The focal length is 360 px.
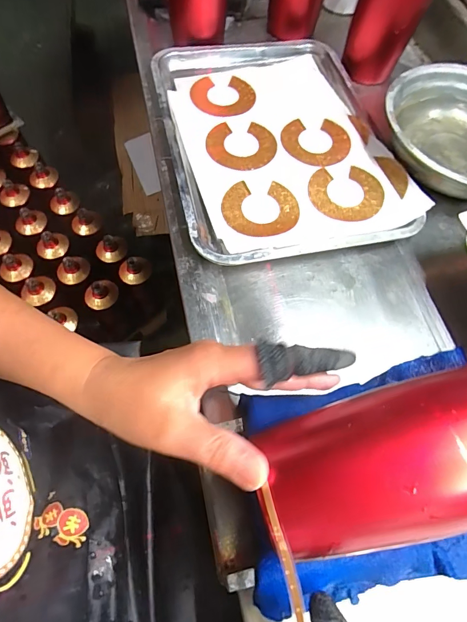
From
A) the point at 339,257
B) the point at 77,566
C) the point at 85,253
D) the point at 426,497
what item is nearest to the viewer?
the point at 426,497

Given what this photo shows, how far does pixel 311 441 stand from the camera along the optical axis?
0.213 metres

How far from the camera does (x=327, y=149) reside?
0.442 metres

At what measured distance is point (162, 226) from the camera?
1.119m

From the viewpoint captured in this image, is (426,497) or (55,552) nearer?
(426,497)

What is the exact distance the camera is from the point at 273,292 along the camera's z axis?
1.176 feet

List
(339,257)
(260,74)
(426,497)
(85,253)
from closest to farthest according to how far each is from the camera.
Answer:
(426,497)
(339,257)
(260,74)
(85,253)

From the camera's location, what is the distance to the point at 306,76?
0.491m

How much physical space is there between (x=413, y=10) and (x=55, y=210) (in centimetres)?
83.3

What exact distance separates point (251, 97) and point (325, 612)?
522mm

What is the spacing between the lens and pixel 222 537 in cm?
25.0

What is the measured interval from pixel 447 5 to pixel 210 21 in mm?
368

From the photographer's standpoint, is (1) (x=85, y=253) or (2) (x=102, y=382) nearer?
(2) (x=102, y=382)

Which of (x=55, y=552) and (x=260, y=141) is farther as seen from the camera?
(x=260, y=141)

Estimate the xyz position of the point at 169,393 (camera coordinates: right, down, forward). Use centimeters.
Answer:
(-3.8, 4.8, 20.9)

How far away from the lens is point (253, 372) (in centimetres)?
21.1

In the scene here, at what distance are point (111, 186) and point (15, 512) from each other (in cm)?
126.4

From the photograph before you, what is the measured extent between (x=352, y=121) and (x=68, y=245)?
691mm

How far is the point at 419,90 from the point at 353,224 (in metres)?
0.226

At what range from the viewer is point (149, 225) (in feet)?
3.661

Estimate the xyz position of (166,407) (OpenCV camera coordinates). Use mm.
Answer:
(-38, 55, 204)

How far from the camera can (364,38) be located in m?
0.476

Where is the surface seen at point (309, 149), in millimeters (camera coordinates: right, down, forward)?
(93, -197, 442)
